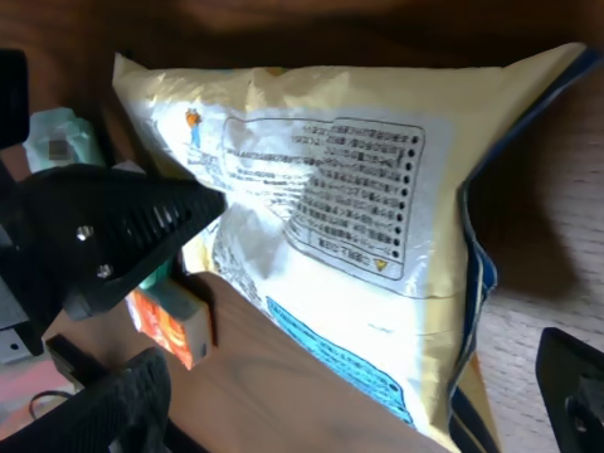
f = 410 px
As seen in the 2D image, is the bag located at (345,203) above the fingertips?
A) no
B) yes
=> B
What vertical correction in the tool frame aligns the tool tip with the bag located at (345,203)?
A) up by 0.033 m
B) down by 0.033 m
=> A
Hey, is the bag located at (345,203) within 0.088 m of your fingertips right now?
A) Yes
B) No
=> A
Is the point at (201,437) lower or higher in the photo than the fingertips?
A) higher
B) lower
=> B
